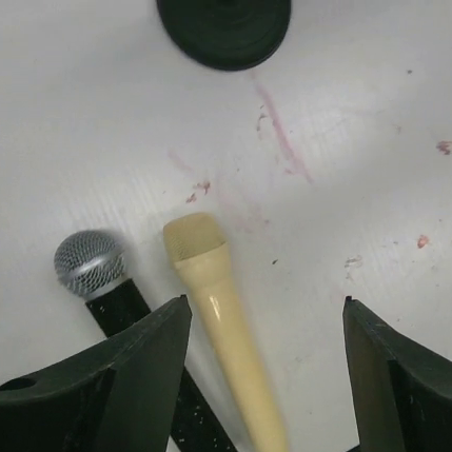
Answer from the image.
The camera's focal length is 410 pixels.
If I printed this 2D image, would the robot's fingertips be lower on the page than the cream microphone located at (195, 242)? Yes.
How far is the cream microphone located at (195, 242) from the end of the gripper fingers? About 17.4 centimeters.
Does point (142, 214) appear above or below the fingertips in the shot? Above.
